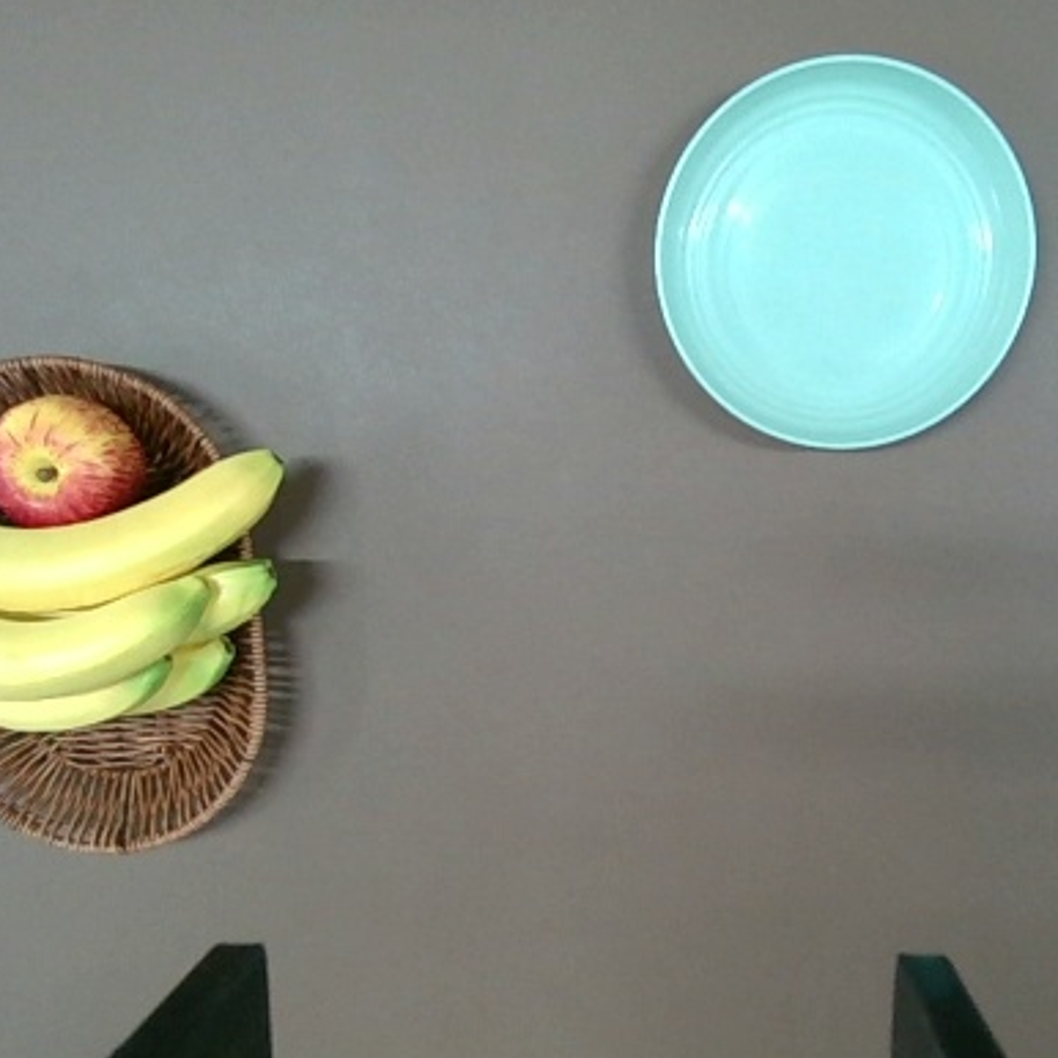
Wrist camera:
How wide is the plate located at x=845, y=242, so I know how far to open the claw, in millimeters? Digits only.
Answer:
198
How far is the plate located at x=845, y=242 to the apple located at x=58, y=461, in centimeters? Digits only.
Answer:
42.4
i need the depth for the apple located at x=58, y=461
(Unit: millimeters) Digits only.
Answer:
533
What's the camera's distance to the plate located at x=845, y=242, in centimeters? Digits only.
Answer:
57.1
